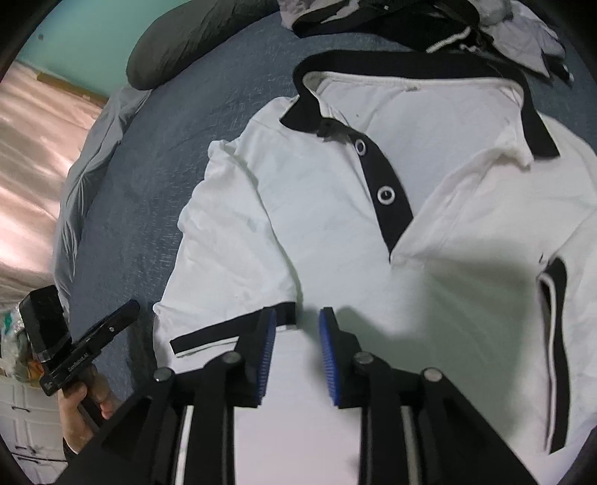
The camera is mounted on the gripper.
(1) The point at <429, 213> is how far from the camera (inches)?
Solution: 4.7 in
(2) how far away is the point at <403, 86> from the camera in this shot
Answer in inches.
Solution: 6.3 in
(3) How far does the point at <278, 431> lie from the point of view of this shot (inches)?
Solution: 5.7 in
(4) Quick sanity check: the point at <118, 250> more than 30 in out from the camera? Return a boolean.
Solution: false
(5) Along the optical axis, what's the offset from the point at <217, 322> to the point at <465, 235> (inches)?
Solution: -2.8 in
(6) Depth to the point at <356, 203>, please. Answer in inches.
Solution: 6.0 in
